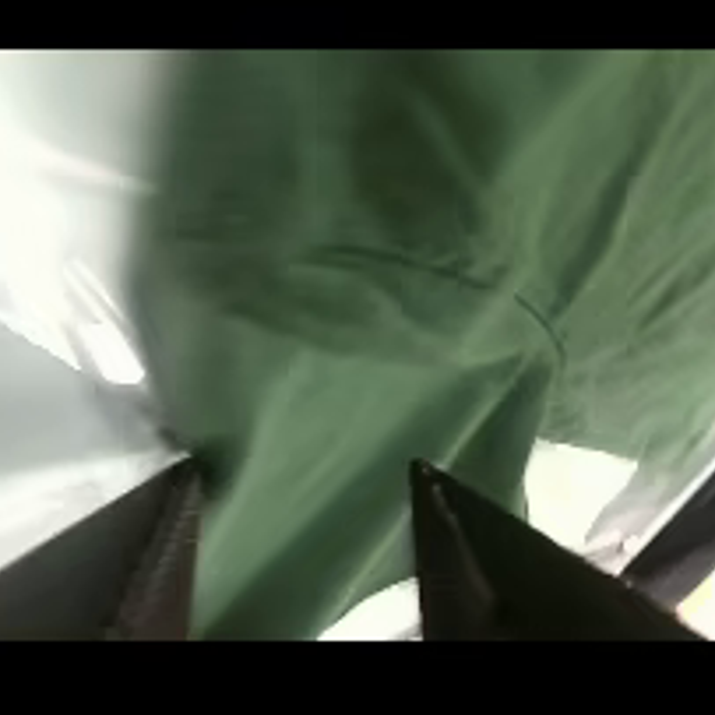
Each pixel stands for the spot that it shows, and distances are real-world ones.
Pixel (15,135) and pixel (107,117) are 12 millimetres apart.
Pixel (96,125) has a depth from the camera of 103 millimetres.
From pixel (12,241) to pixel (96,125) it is 18 millimetres.
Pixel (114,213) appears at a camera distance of 113 millimetres.
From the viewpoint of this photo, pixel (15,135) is 96 millimetres away.
